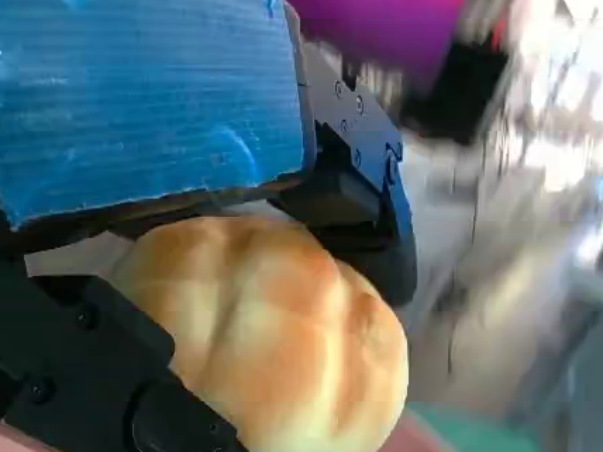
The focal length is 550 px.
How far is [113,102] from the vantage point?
63mm

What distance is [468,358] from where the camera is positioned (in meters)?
2.110

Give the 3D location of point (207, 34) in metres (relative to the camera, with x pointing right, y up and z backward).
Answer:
(-0.012, 0.024, -0.073)

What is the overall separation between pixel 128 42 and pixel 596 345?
1030mm

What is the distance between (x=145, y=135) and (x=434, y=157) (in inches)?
63.92

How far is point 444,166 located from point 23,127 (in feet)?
5.640

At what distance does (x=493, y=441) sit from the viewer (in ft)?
1.484

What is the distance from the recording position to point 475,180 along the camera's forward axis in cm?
191.5

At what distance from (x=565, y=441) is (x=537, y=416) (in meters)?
0.063

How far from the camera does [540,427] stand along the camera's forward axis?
1000mm

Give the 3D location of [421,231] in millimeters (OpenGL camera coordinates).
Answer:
(392, -20, -1798)

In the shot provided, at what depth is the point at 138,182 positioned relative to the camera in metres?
0.066

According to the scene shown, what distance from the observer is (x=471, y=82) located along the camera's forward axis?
67.82 inches

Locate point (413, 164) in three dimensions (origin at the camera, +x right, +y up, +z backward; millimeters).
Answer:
(312, 171, -1554)

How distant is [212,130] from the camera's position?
74 mm

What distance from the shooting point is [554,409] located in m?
0.981
